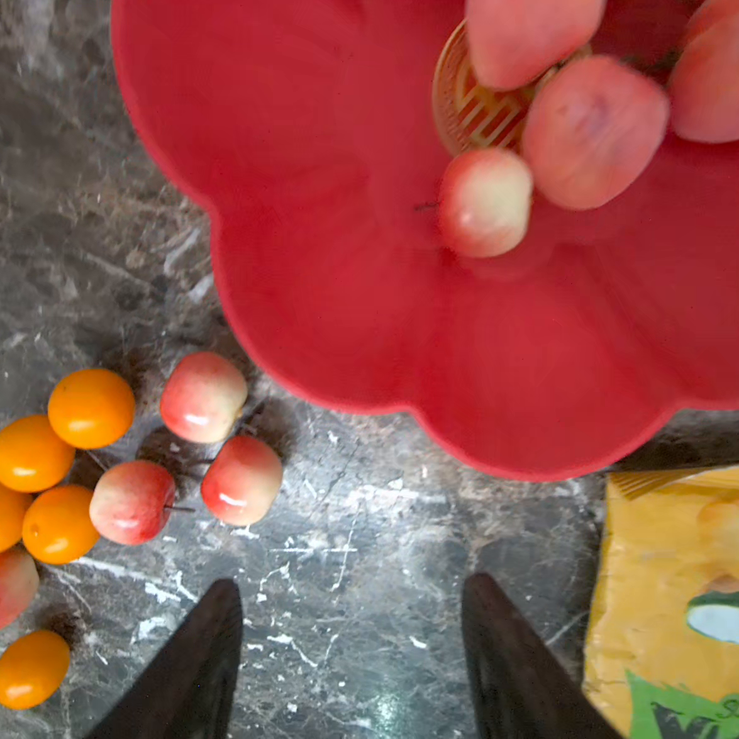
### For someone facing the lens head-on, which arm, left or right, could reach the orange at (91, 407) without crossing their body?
Right

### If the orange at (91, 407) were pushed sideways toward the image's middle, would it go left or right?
Right

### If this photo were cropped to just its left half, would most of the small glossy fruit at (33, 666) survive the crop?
Yes

